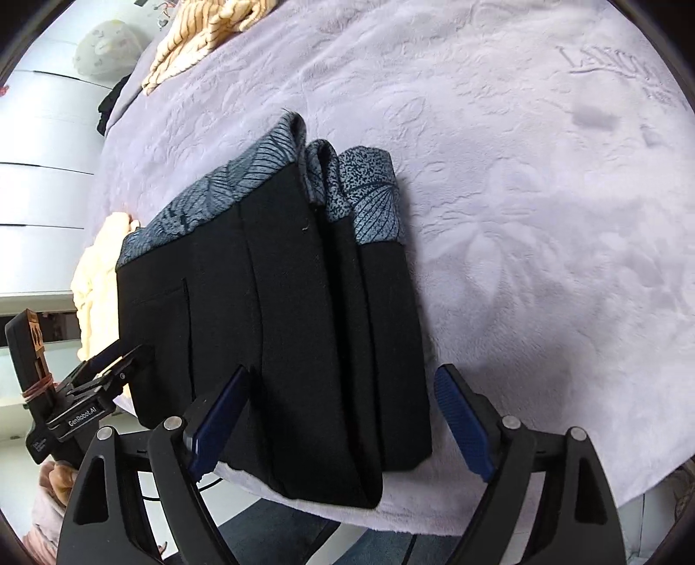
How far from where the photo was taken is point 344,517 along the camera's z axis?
0.544ft

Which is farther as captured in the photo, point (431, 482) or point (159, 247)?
point (159, 247)

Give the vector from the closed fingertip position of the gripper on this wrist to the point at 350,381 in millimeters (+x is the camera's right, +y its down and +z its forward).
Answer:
(2, -1, -23)

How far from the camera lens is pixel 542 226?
11.0 cm

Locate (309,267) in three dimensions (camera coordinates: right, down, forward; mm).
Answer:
(-14, -12, 108)

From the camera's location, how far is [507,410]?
114mm

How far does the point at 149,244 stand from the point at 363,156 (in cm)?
17.4

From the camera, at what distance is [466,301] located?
13.2 cm

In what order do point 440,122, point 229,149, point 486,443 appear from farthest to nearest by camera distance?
point 229,149 > point 440,122 > point 486,443

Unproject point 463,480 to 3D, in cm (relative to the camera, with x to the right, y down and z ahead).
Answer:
(7.2, 11.0, 12.0)

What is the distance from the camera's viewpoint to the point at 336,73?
167mm

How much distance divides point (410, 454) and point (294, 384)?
65 millimetres

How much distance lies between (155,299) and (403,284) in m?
0.183

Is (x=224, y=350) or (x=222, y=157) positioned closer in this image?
(x=224, y=350)

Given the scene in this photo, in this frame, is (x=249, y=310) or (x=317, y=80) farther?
(x=317, y=80)

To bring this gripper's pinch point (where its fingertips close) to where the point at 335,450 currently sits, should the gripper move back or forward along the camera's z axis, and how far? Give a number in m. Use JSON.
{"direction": "back", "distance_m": 0.028}

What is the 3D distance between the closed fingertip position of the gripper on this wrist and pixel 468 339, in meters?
0.067

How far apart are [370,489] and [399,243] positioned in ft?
0.379

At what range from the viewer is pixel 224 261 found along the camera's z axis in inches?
5.28

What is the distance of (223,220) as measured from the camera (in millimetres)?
135

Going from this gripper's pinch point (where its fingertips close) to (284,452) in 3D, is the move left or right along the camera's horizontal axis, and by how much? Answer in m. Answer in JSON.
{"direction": "left", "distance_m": 0.029}

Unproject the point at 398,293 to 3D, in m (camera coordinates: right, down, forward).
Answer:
(0.024, -0.002, 0.116)

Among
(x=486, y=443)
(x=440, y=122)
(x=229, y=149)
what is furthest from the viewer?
(x=229, y=149)

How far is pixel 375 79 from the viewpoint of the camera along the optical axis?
15.4 cm

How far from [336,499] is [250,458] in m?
0.054

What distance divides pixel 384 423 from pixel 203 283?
126 mm

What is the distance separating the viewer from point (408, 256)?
0.490 feet
